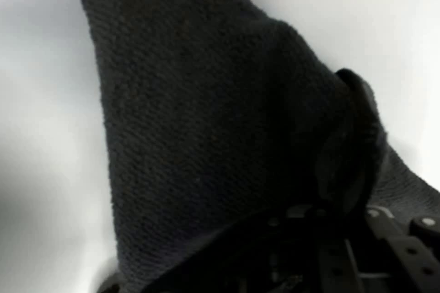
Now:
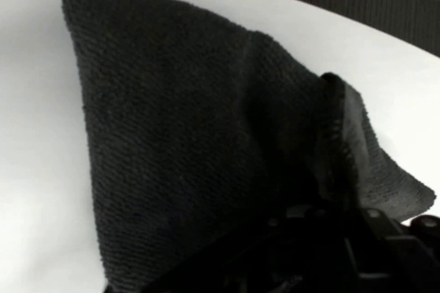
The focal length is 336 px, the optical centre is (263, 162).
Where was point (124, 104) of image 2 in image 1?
moved
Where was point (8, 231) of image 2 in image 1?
out of view
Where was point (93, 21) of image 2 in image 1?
moved
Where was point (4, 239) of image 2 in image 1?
out of view
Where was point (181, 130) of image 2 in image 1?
moved
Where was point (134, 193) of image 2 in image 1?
moved
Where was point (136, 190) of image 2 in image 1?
moved
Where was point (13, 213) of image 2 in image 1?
out of view
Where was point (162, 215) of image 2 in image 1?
moved
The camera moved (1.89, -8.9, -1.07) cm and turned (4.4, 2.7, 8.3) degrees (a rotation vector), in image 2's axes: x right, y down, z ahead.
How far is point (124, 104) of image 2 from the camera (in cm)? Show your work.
In image 1: it moved, so can't triangulate
Depth: about 12.7 cm
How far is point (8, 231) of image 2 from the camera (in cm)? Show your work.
In image 1: out of view, so can't triangulate
Depth: about 13.4 cm
